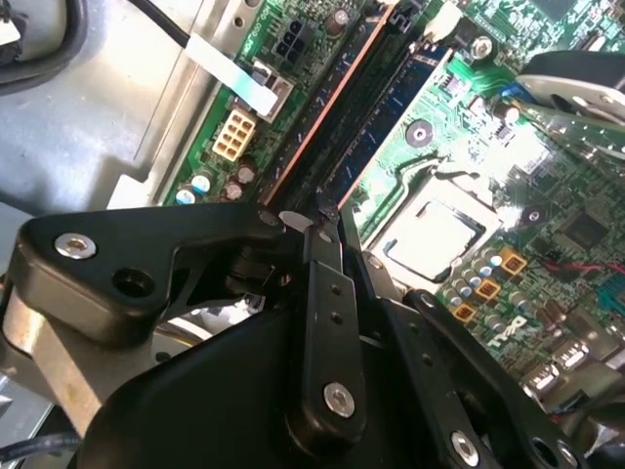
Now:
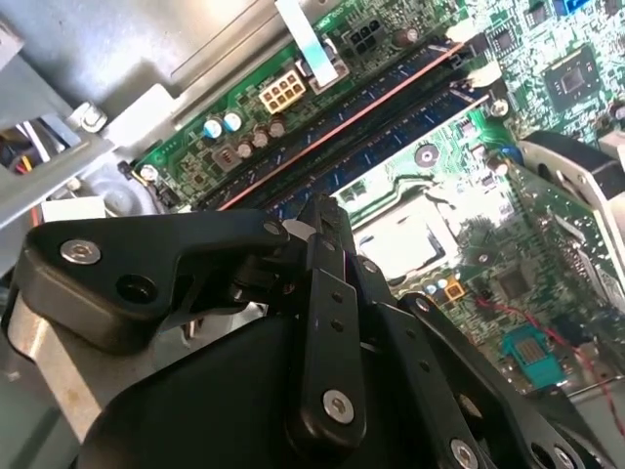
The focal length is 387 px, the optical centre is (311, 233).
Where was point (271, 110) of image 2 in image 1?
[232, 158]
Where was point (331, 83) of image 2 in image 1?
[278, 105]
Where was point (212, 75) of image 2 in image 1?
[169, 144]
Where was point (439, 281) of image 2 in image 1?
[492, 259]
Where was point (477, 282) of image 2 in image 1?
[538, 245]
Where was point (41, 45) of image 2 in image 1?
[17, 181]
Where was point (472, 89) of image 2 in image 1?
[434, 46]
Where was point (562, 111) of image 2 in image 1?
[563, 17]
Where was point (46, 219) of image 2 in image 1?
hidden
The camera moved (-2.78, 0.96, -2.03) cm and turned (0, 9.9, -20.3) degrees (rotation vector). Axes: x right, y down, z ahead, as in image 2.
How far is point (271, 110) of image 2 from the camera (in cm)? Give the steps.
In image 1: (232, 158)
Lens distortion: small
Corrected for the turn = (232, 158) rotated by (0, -9.9, 20.3) degrees = (194, 119)
Parallax in x = 194 - 271 = -77 px
Pixels from centre = 194 - 311 = -117 px
Depth = (focal length * move right - pixels from centre * move ahead) / parallax = (387 * (-2.78) - (-117) * (-2.03)) / (-77) = (-1075.86 - 237.51) / (-77) = -1313.37 / (-77) = 17.1 cm
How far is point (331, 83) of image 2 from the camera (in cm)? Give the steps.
In image 1: (278, 105)
Lens distortion: small
Corrected for the turn = (278, 105) rotated by (0, -9.9, 20.3) degrees = (259, 87)
Parallax in x = 259 - 331 = -72 px
Pixels from centre = 259 - 311 = -52 px
Depth = (focal length * move right - pixels from centre * move ahead) / parallax = (387 * (-2.78) - (-52) * (-2.03)) / (-72) = (-1075.86 - 105.56) / (-72) = -1181.42 / (-72) = 16.4 cm
